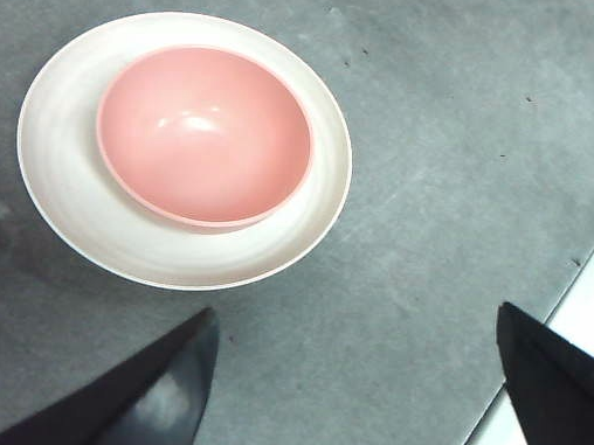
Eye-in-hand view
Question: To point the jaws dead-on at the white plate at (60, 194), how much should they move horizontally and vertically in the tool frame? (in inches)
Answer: left 6.2 / down 1.1

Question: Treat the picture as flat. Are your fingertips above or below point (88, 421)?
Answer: above

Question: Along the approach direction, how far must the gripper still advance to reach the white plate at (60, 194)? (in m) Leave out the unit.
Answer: 0.156

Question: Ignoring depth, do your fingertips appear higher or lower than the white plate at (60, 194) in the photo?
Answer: lower

